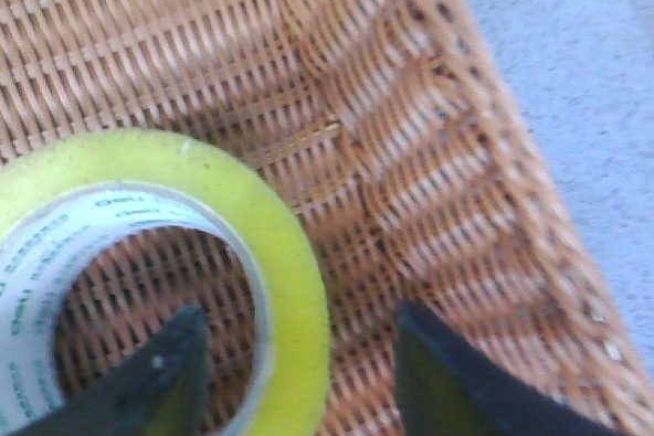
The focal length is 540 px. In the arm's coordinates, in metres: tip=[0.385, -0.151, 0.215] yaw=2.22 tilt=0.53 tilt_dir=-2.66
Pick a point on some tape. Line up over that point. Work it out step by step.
Tape: pixel (31, 227)
Spot straight below the gripper: (284, 354)
Gap right in the image ≈ -0.070 m
Gap up in the image ≈ 0.032 m
Image right, in the arm's axes = (cos(yaw), sin(yaw)) = (cos(2.22), sin(2.22)) = (-0.605, 0.797)
Image up, in the arm's axes = (-sin(yaw), cos(yaw)) = (-0.797, -0.605)
Move = gap right × image right + gap up × image up = -0.070 × (-0.605, 0.797) + 0.032 × (-0.797, -0.605) = (0.017, -0.075) m
Target = tip + move = (0.385, -0.151) + (0.017, -0.075) = (0.402, -0.226) m
Length of the move = √(0.017² + (-0.075)²) = 0.077 m
Lined up already (within 0.02 m)? 0.077 ≥ 0.02, so no
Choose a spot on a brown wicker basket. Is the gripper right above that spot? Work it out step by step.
Brown wicker basket: pixel (350, 84)
Spot straight below the gripper: (284, 354)
Gap right in the image ≈ 0.026 m
Gap up in the image ≈ 0.095 m
Image right, in the arm's axes = (cos(yaw), sin(yaw)) = (cos(2.22), sin(2.22)) = (-0.605, 0.797)
Image up, in the arm's axes = (-sin(yaw), cos(yaw)) = (-0.797, -0.605)
Move = gap right × image right + gap up × image up = 0.026 × (-0.605, 0.797) + 0.095 × (-0.797, -0.605) = (-0.091, -0.037) m
Target = tip + move = (0.385, -0.151) + (-0.091, -0.037) = (0.294, -0.188) m
Length of the move = √((-0.091)² + (-0.037)²) = 0.098 m
Lined up (within 0.02 m)? 0.098 ≥ 0.02, so no
